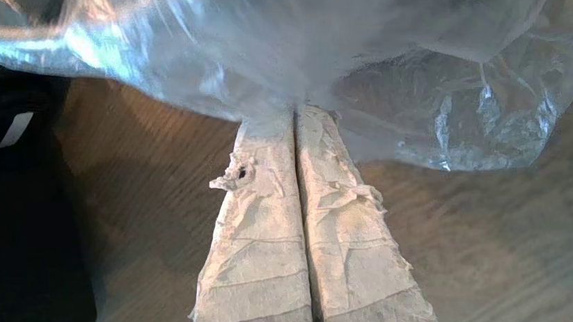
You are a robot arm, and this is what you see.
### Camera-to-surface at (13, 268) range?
13.9 in

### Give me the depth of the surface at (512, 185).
13.6 in

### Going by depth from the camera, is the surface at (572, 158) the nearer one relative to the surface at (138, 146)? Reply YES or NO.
YES

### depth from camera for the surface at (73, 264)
17.7 in

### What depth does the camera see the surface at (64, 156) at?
19.6 in

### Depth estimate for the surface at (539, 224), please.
13.5 in

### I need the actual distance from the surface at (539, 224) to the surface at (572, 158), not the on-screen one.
2.1 in

